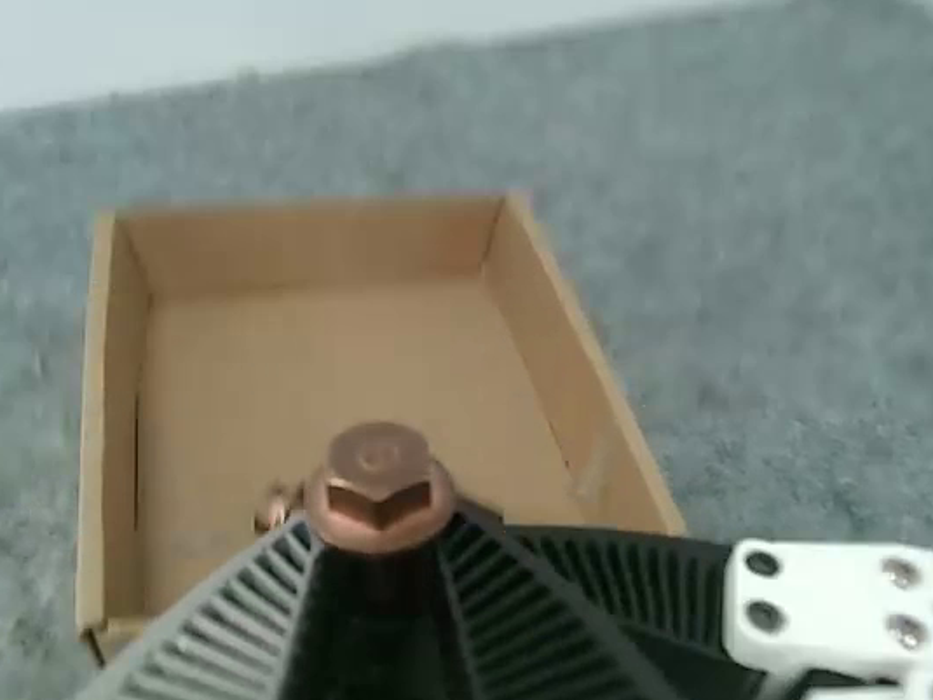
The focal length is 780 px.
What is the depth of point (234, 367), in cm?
28.3
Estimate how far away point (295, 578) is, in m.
0.11
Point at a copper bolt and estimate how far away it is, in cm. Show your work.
Position in the image: (382, 496)
Edge pixels: (311, 523), (436, 461)
Size in pixels = √((436 − 311)² + (523 − 461)²) = 140 px
Real size ≈ 2.1 cm
Distance = focal length × real size ÷ size in pixels = 780 × 2.1 ÷ 140 = 11.7 cm
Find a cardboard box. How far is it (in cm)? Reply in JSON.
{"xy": [250, 330], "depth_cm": 29.5}
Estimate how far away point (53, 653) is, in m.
0.20
